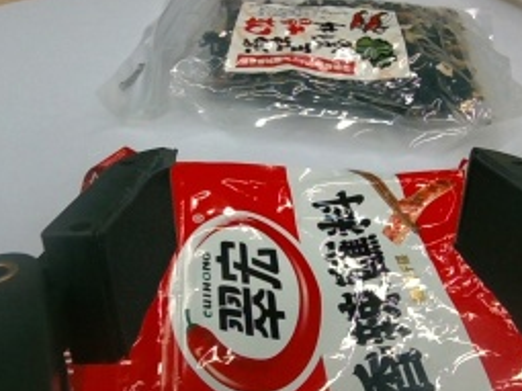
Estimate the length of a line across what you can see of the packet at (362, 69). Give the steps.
Actual size ≈ 27.7 cm
Edges: (136, 48), (517, 84)
Size in pixels = √((517 − 136)² + (84 − 48)²) = 383 px
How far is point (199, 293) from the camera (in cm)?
18.3
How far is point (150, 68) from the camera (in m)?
0.304
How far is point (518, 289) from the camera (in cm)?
8.8
